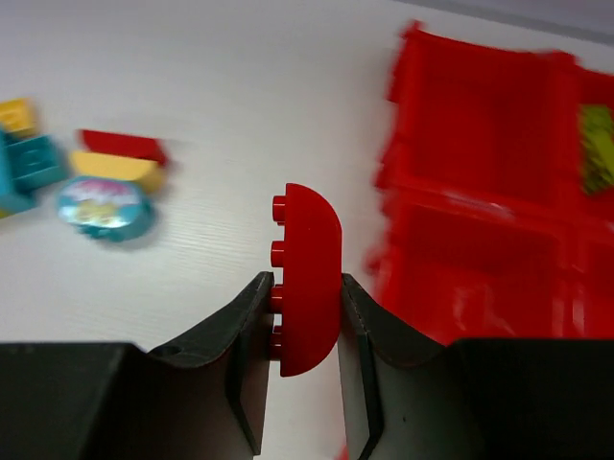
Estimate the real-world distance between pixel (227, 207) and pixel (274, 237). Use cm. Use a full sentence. The segment joining pixel (227, 207) and pixel (274, 237) has a length of 4.6 cm.
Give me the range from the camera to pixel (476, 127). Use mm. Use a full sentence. Pixel (476, 127) is at a depth of 348 mm.
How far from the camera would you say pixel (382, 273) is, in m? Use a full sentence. Pixel (382, 273) sits 0.230 m from the camera.
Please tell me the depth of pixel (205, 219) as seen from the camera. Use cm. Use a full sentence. Seen from the camera, pixel (205, 219) lies at a depth of 30.9 cm.
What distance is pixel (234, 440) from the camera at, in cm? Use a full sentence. Seen from the camera, pixel (234, 440) lies at a depth of 7.2 cm.
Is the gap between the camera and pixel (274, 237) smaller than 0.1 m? No.
